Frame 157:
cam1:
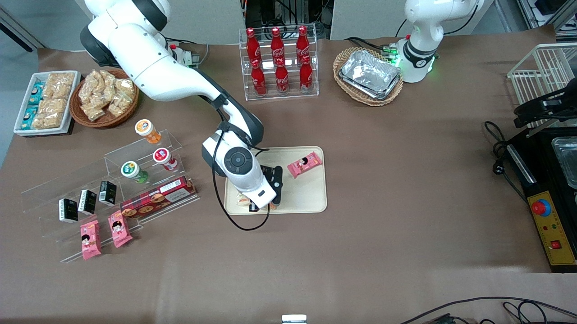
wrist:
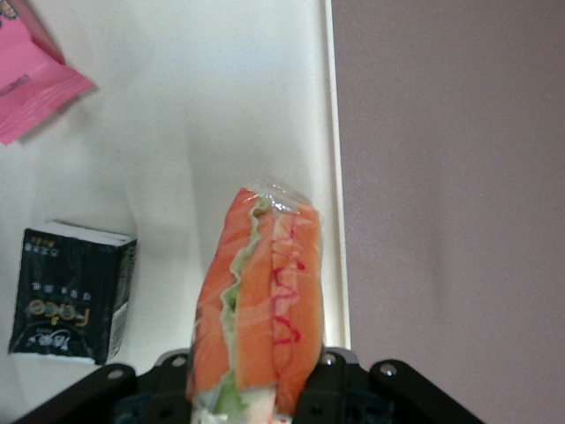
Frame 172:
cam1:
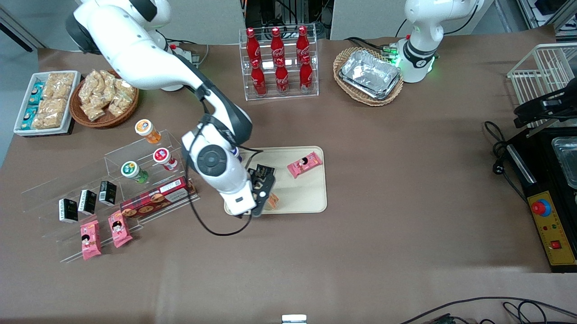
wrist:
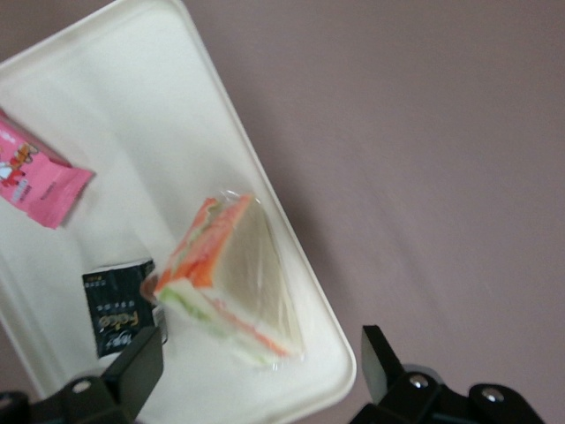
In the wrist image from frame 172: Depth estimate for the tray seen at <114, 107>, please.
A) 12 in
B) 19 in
A) 12 in
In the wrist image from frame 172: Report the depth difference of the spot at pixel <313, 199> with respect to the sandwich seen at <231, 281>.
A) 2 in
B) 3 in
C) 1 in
B) 3 in
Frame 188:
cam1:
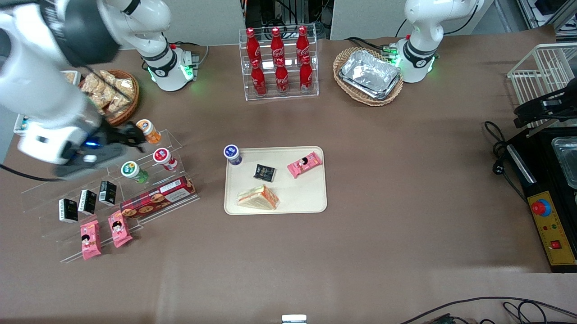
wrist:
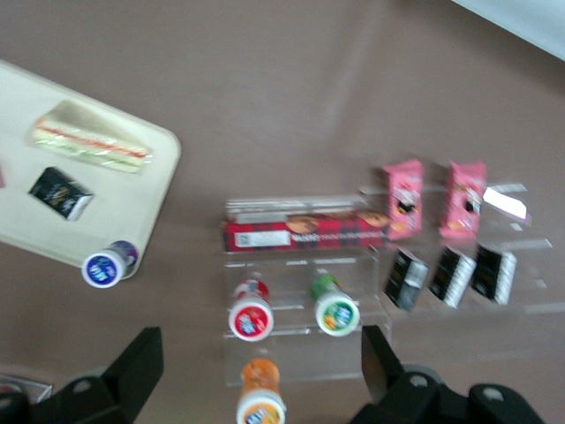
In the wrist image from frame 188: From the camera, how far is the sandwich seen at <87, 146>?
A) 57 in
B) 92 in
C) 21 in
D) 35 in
C) 21 in
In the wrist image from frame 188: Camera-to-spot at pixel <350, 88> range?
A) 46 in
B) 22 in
B) 22 in
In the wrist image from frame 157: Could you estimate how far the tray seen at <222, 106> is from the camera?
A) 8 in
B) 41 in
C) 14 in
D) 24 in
A) 8 in
